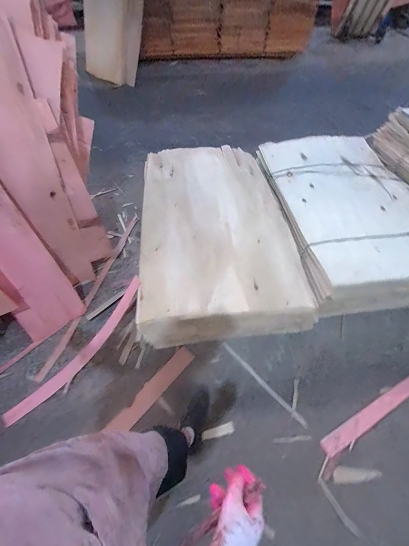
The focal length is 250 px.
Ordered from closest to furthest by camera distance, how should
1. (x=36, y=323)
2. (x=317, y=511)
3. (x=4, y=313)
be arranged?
1. (x=317, y=511)
2. (x=4, y=313)
3. (x=36, y=323)

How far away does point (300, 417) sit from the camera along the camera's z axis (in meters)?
1.256

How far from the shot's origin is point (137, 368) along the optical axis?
1371 mm

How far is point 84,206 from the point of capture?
4.516ft

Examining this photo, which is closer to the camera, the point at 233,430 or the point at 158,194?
the point at 233,430

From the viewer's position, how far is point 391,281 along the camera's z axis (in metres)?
1.190

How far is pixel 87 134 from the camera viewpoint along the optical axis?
1.396 metres

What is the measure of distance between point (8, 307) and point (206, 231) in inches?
45.83

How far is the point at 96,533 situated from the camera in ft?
1.242

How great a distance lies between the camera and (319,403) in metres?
1.300

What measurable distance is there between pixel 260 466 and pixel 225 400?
315 mm

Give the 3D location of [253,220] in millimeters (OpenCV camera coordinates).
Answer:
(281, -301, 1447)

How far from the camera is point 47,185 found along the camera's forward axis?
128.8 centimetres

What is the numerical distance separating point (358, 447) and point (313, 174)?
1.539m

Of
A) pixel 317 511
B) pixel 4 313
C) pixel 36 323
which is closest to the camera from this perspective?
pixel 317 511

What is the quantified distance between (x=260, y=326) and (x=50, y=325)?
1.246m

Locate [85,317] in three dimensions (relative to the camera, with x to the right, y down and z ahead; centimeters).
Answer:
(-71.0, 26.8, 150.5)

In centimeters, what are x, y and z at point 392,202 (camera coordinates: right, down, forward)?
(113.3, -42.2, 151.5)

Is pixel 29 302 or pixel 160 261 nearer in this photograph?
pixel 160 261

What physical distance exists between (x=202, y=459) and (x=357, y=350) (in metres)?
1.033

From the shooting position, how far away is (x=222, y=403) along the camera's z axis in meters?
1.295

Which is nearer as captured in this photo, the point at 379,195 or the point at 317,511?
the point at 317,511

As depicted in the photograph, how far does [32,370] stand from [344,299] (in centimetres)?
166.6
